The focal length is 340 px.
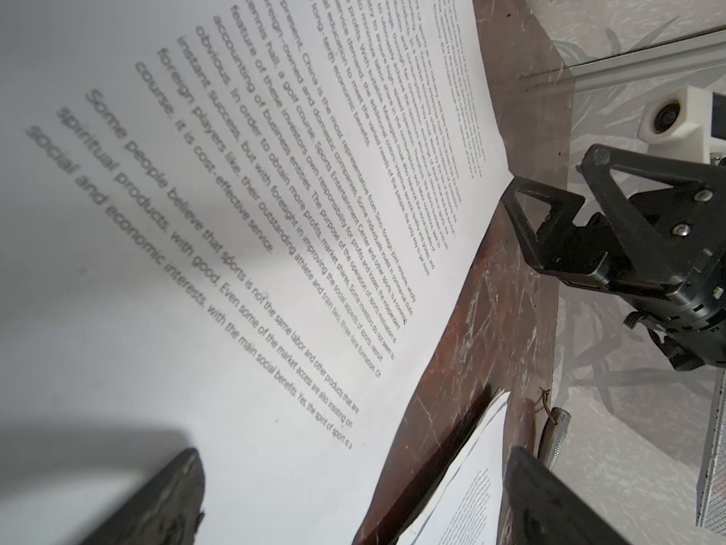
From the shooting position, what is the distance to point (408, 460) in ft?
0.651

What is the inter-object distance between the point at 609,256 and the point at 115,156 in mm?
286

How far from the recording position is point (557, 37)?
44.7 cm

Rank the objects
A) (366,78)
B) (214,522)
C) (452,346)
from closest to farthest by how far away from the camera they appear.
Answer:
1. (214,522)
2. (366,78)
3. (452,346)

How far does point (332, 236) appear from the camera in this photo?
13.0 cm

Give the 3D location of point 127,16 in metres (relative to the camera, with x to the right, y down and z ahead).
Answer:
(-0.052, -0.053, 0.073)

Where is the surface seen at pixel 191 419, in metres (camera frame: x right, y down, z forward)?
(-0.048, 0.038, 0.091)

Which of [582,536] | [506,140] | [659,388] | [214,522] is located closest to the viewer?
[582,536]

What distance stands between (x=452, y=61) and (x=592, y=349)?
60.7 centimetres

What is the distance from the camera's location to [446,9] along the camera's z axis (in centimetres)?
18.6

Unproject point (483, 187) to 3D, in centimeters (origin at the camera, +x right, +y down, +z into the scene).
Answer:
(9.0, -6.0, 25.5)

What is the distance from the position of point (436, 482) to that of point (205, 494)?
165mm

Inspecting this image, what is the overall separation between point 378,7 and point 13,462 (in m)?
0.174

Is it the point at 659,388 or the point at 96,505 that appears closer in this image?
the point at 96,505

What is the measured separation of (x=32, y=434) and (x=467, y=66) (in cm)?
25.0

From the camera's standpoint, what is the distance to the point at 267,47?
0.331ft

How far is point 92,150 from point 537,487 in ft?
0.397

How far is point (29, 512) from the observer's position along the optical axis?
6.6 cm

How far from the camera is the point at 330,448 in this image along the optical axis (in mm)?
139

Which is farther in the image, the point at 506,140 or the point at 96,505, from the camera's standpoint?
the point at 506,140

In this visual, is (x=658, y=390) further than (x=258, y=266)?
Yes

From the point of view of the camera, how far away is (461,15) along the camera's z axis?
0.667ft

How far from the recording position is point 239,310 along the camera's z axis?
0.101 m
